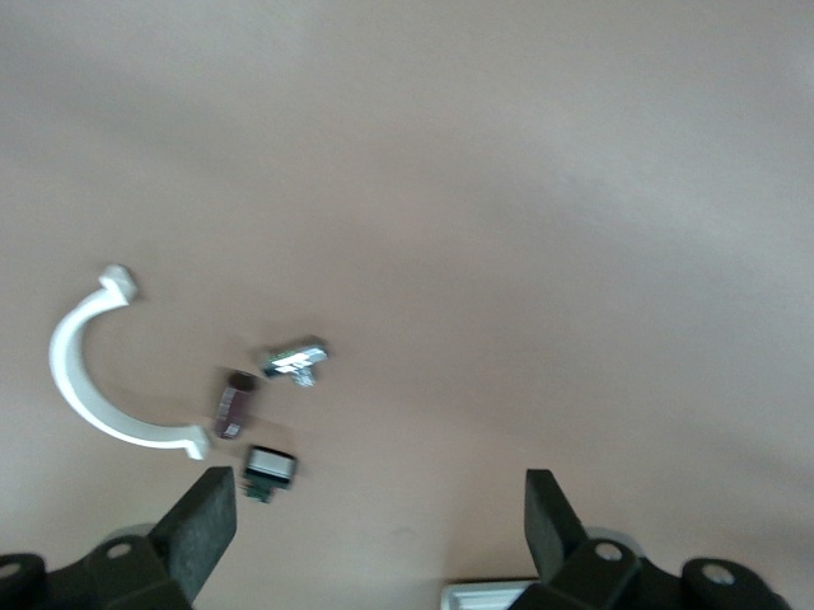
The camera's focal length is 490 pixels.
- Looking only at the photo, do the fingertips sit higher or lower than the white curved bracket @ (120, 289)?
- lower
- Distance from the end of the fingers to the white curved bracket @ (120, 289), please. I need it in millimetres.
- 344 mm
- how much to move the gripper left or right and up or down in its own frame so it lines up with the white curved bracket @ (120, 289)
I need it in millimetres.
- left 232 mm, up 58 mm
